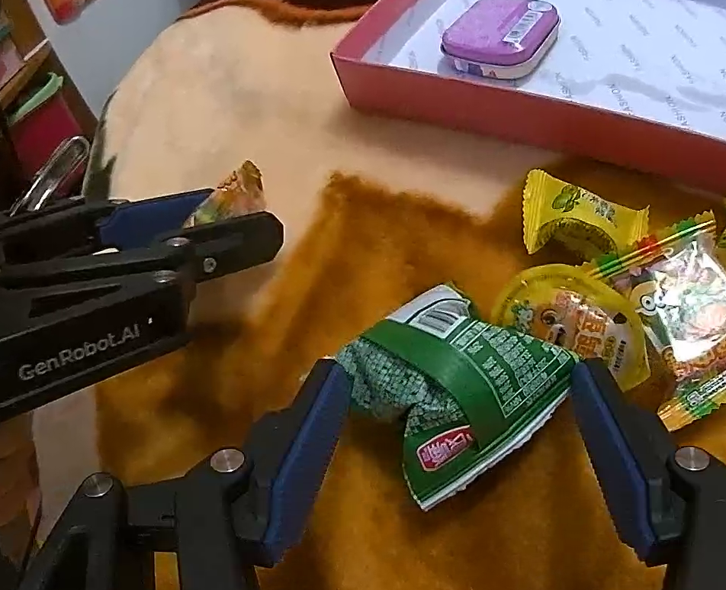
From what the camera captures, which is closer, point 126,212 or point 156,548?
point 156,548

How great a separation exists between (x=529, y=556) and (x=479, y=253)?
101 mm

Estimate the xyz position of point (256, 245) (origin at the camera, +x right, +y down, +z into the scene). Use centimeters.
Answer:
(-3.9, -1.7, 16.6)

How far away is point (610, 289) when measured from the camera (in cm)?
11.6

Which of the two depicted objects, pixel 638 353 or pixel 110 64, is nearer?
pixel 638 353

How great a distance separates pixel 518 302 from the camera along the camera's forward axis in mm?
129

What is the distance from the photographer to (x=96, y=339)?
0.316 feet

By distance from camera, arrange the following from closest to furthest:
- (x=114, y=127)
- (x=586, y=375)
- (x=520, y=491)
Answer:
(x=586, y=375) → (x=520, y=491) → (x=114, y=127)

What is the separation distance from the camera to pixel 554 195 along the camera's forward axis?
14.3 cm

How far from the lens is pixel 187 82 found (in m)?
0.313

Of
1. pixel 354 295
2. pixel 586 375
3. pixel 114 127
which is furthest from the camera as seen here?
pixel 114 127

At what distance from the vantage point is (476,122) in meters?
0.178

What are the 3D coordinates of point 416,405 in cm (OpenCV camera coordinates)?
(1.2, 2.7, 11.1)

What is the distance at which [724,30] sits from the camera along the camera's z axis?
0.169 meters

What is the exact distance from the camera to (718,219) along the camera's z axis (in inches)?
5.16

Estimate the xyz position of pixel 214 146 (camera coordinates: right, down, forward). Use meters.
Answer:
(-0.087, -0.080, 0.248)

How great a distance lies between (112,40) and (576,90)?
136.3 centimetres

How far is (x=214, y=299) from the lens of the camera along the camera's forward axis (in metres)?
0.186

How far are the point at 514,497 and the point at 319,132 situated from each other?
179mm

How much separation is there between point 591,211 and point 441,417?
3.15 inches

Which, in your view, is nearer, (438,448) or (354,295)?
(438,448)

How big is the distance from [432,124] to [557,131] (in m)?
0.060
